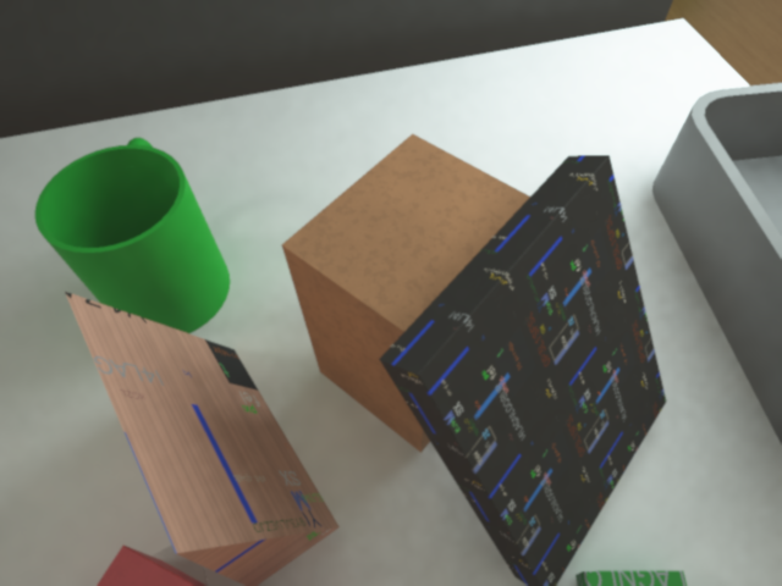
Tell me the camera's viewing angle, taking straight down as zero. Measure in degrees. 34
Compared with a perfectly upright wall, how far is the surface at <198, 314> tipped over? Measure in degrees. 0
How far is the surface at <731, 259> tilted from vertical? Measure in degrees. 0
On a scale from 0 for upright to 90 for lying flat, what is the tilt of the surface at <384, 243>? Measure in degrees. 90
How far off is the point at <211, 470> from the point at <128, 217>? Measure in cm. 20.1
